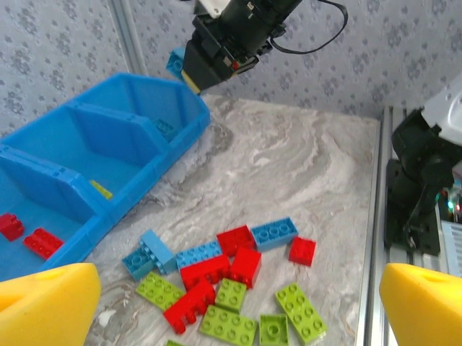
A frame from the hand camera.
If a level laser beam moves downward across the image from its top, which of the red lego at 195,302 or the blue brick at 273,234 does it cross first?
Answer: The blue brick
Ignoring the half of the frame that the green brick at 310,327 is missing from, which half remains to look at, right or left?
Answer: Right
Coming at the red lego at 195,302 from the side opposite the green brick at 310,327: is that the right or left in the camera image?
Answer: Left
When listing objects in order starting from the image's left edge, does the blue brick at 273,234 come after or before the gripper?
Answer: After
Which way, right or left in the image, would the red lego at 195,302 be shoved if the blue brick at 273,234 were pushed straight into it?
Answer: Left
